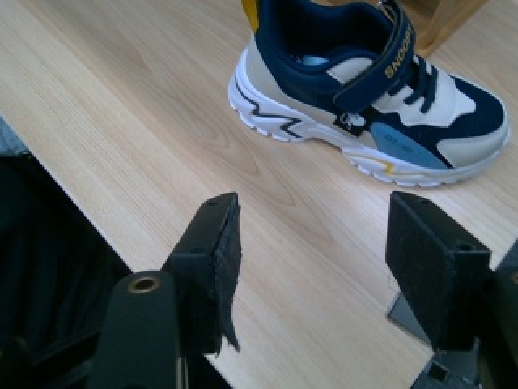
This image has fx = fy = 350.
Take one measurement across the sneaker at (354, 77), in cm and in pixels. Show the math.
Actual size: about 19.6 cm
Opposite edges: (251, 38), (508, 137)
Size in the image = sqrt((508 - 251)^2 + (137 - 38)^2) = 275 px
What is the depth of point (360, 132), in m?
0.247
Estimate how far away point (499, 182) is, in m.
0.285
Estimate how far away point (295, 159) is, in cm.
29.0
